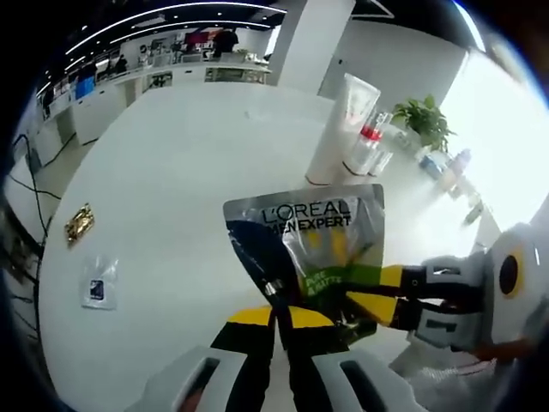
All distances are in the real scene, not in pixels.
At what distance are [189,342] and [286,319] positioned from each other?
0.111 meters

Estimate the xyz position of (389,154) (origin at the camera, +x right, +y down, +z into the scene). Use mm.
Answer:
(138, -89, 193)

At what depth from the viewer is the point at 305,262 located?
0.422 ft

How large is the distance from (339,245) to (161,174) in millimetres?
269

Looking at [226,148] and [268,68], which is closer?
[226,148]

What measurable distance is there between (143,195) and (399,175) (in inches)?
24.87

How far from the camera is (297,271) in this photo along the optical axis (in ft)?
0.416

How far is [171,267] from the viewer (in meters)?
0.162

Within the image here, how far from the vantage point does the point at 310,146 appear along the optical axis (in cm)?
39.2

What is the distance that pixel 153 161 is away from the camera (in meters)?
0.245

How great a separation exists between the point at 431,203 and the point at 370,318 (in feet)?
1.787

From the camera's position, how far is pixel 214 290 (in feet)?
0.533

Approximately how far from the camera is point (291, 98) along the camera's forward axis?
2.223ft

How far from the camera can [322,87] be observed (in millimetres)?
2663

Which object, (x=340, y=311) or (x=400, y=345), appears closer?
(x=340, y=311)

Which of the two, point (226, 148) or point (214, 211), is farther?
point (226, 148)

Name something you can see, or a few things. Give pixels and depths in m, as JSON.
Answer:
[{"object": "tube", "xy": [341, 129], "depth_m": 0.177}, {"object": "white table", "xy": [189, 189], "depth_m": 0.228}, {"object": "pouch", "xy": [309, 249], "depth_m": 0.129}]

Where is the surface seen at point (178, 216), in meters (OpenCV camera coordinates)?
(-0.128, -0.008, 0.199)
